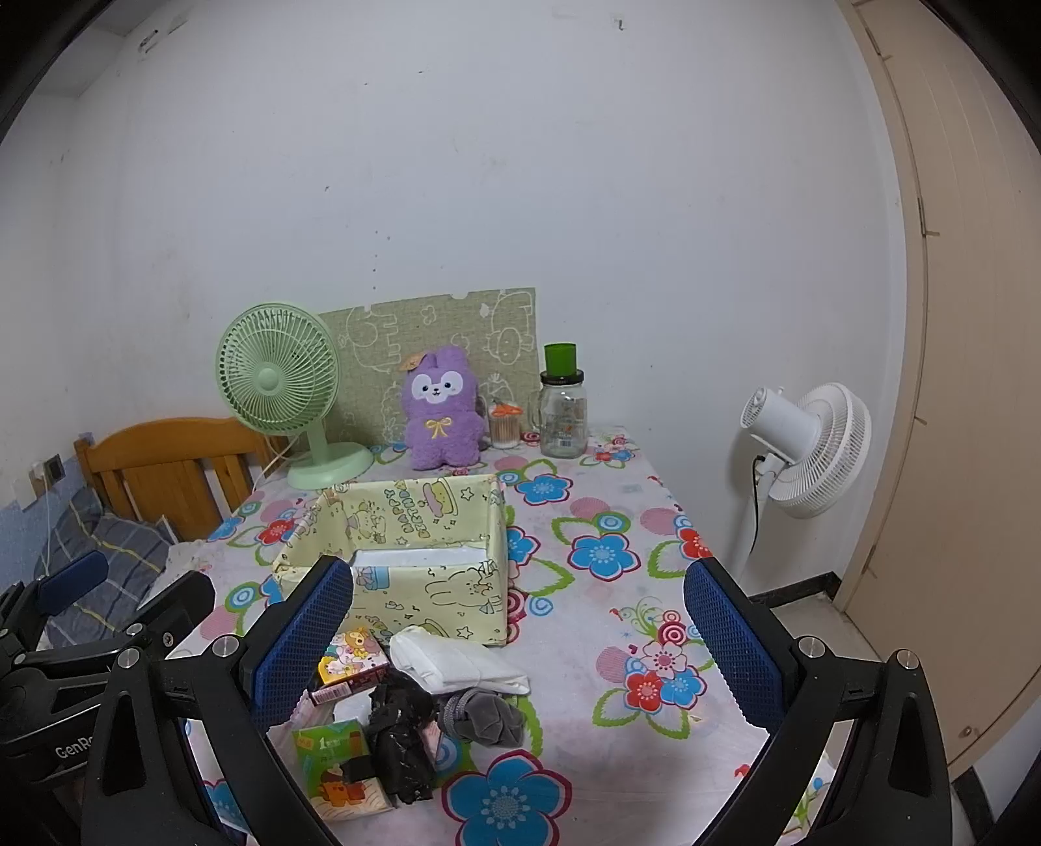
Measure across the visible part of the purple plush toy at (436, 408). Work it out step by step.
Actual span ≈ 12.9 cm
Edges: (404, 413), (477, 404)
Span in the image = √((477 − 404)² + (413 − 404)²) = 74 px
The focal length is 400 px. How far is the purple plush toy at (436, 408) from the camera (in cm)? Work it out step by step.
Distance from the camera = focal length × actual span / span in the image = 400 × 12.9 / 74 = 69.7 cm
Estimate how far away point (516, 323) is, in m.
0.728
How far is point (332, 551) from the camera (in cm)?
39.0
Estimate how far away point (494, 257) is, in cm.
67.7
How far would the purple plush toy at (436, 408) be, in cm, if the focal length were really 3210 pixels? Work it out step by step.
Distance from the camera = focal length × actual span / span in the image = 3210 × 12.9 / 74 = 559.6 cm
